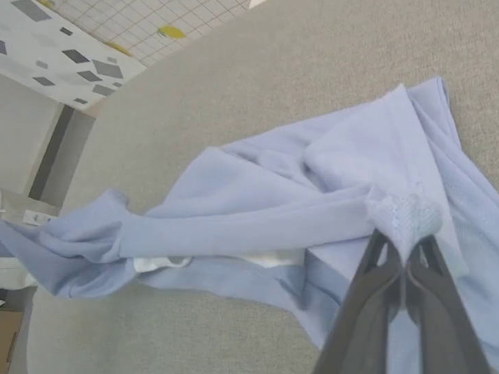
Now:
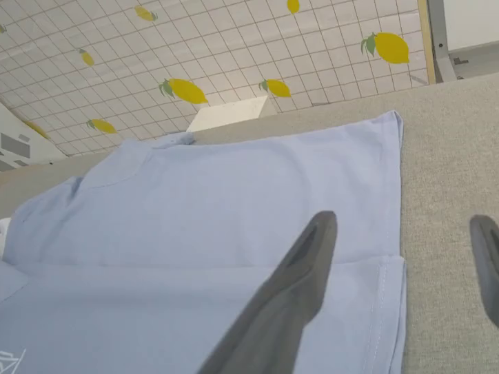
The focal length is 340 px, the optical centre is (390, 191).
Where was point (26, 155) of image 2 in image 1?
[119, 76]
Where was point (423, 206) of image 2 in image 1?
out of view
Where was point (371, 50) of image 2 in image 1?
out of view
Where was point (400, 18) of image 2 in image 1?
out of view
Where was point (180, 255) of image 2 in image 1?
[272, 128]
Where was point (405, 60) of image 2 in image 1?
out of view
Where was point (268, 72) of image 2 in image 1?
out of view
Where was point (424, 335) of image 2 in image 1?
out of view
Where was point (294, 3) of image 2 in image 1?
out of view
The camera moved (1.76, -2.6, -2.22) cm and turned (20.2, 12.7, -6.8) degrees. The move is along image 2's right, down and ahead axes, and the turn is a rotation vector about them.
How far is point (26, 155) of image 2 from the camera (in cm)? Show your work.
In image 1: (119, 76)
Lens distortion: too large to triangulate
Estimated depth: about 105.3 cm
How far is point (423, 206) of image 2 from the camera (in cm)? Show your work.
In image 1: out of view, so can't triangulate
Estimated depth: about 27.9 cm
